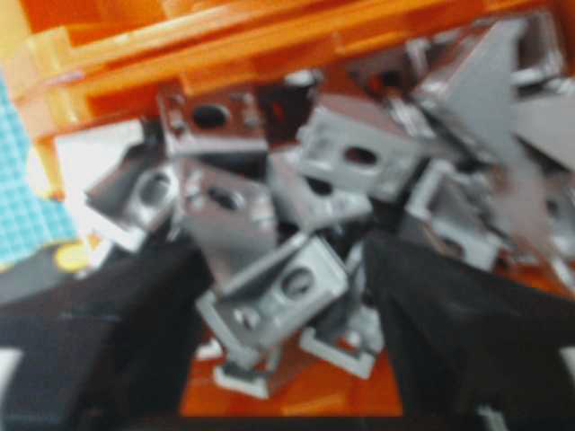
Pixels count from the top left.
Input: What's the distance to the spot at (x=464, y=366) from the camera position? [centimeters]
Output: 8.4 centimetres
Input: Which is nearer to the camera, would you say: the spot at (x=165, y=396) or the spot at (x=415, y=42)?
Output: The spot at (x=165, y=396)
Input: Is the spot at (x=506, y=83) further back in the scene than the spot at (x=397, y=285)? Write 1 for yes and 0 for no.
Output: 1
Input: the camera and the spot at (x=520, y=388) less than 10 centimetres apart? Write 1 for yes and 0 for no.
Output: 1
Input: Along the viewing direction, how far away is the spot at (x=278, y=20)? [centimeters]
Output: 12.8 centimetres
